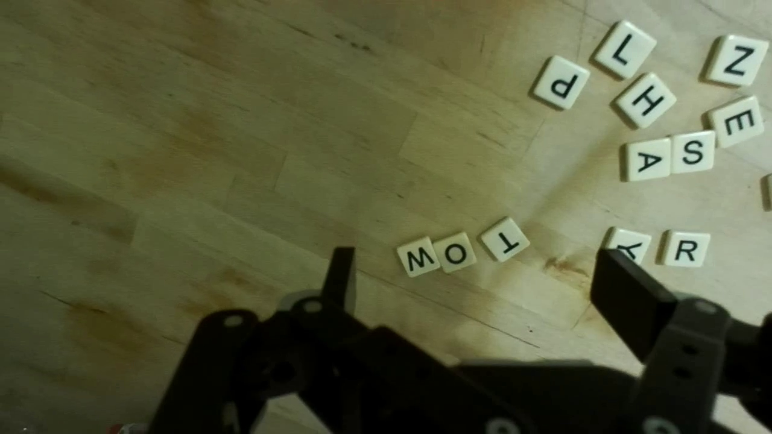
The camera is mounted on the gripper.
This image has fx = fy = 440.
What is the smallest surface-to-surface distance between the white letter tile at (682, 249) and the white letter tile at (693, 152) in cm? 3 centimetres.
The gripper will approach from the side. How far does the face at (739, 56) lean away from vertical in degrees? 89 deg.
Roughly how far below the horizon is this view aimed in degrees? 70 deg.
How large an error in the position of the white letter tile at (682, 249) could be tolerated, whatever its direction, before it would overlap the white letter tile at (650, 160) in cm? 3 centimetres.
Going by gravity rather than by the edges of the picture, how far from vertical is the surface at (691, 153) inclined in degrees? 88 deg.
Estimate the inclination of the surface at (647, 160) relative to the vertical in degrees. 89 deg.
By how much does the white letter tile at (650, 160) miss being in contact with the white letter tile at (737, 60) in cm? 3 centimetres.
